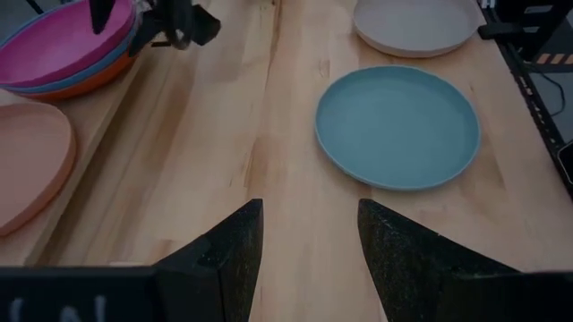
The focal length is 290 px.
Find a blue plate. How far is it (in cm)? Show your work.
Position in the image: (397, 124)
Edges: (316, 127), (479, 127)
Span in the image = 479 - 316 = 163 px
Physical span ≈ 19.2 cm
Depth = focal length · physical span / span in the image = 290 · 19.2 / 163 = 34.2 cm
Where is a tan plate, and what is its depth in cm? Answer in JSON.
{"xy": [37, 133], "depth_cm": 33.6}
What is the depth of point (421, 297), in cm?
6.6
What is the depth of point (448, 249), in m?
0.067
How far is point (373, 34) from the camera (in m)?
0.472
